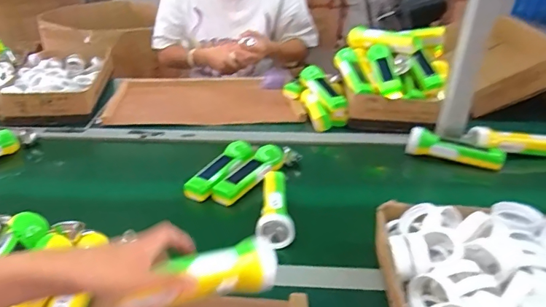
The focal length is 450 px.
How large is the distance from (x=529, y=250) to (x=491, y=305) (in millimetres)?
102

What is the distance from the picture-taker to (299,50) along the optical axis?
1.589m

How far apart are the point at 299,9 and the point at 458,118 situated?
0.697 m

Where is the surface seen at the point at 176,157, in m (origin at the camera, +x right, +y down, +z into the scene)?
(-0.220, 0.009, 1.009)

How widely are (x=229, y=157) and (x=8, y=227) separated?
0.421 m

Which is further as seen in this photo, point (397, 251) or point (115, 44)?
point (115, 44)

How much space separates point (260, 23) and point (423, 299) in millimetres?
1149

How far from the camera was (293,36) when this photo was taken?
153.5cm

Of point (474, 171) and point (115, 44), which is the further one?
point (115, 44)

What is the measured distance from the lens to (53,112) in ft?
3.357

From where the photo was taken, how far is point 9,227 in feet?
1.726

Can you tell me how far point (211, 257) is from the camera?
468 mm

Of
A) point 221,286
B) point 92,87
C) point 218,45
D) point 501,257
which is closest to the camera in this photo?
point 221,286

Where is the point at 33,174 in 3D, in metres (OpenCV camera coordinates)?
(-0.541, 0.046, 0.961)

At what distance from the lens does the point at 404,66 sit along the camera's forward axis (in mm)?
1108

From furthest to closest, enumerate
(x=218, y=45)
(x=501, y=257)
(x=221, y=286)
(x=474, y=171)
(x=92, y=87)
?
(x=218, y=45)
(x=92, y=87)
(x=474, y=171)
(x=501, y=257)
(x=221, y=286)

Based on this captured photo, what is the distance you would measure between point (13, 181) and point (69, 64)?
0.510 m

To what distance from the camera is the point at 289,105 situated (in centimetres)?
115.4

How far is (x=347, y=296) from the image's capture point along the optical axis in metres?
0.591

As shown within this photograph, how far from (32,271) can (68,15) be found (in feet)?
6.927

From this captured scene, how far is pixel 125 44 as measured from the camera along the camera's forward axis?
68.99 inches

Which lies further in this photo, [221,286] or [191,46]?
[191,46]

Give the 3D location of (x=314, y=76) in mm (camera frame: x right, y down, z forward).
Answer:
(95, -183, 1129)
